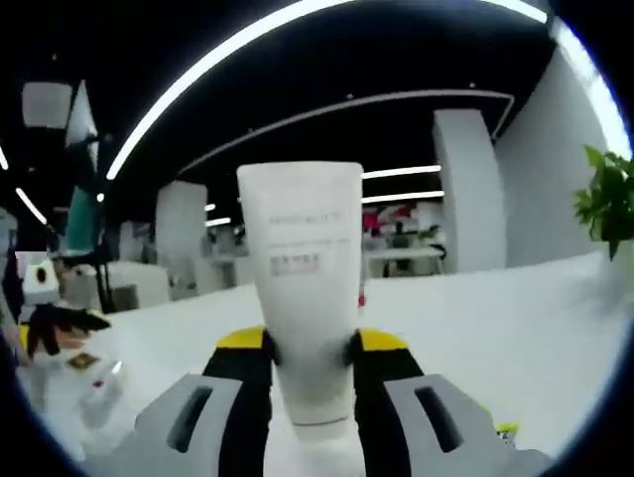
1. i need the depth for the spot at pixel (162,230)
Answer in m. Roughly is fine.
3.8
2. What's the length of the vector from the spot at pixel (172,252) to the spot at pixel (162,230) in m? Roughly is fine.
0.6
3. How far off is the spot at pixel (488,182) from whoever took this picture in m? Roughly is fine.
1.8
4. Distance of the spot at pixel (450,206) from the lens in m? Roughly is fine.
2.3
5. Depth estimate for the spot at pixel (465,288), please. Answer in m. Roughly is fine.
0.5
